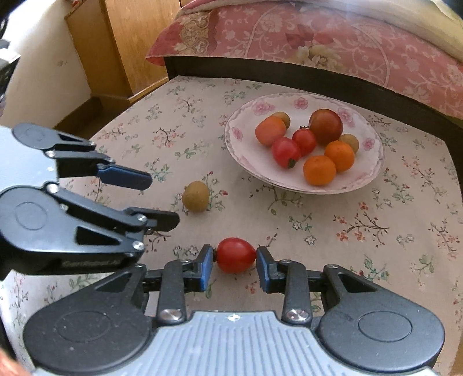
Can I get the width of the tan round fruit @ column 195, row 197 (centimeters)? 2.6 cm
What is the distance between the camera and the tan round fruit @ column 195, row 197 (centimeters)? 19.7 cm
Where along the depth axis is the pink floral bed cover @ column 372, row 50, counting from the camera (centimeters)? 21.5 cm
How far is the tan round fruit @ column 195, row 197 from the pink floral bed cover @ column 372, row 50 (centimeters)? 33.5 cm
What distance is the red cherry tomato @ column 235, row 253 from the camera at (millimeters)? 137 mm
